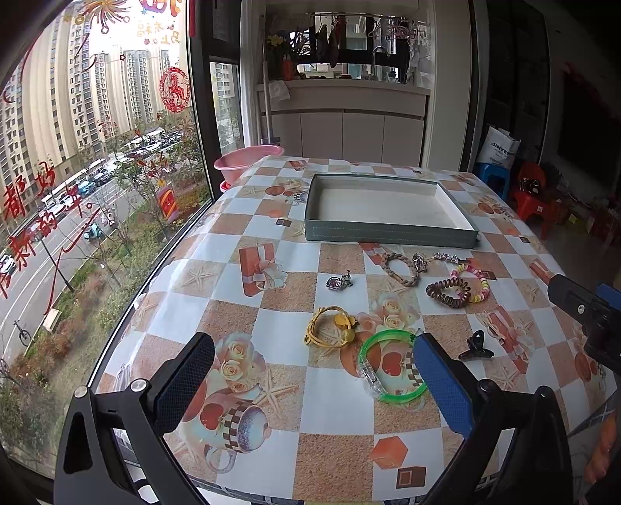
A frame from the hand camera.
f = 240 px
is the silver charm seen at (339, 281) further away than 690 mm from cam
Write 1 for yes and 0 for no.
0
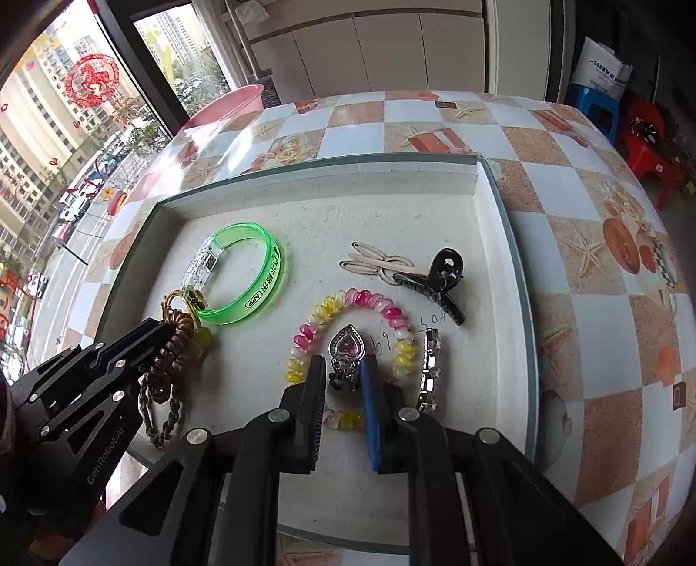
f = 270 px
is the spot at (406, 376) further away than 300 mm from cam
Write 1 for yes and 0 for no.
0
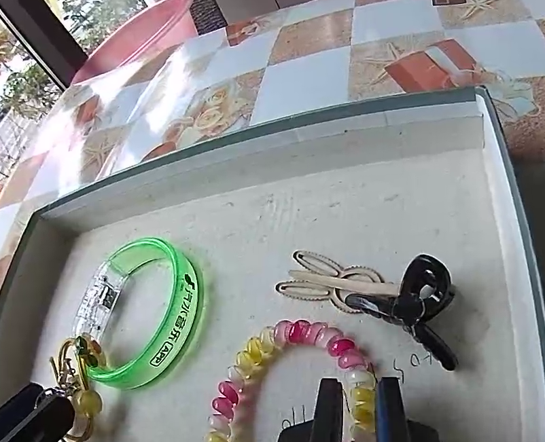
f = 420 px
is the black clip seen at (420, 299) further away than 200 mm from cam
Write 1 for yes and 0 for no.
0
